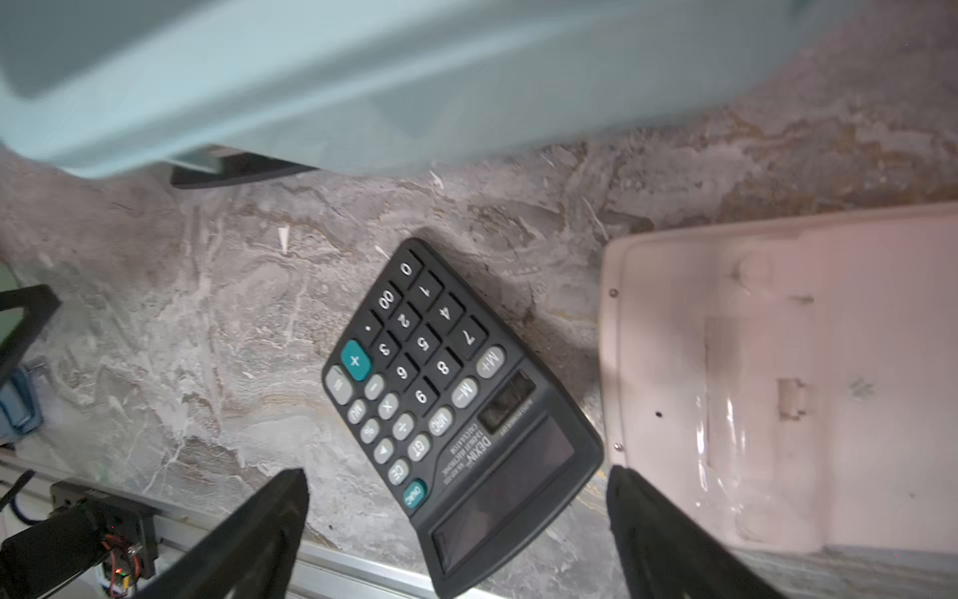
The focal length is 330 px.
Input: The black calculator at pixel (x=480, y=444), left or right of the fingertips, and how much? Measure in inches.
Output: 0.4 in right.
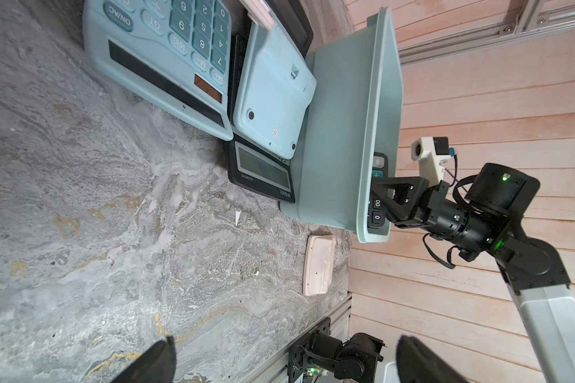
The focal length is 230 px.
Input: The blue calculator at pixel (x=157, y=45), left or right of the fingertips, and how much? Measure in inches.
Output: 3.9 in left.
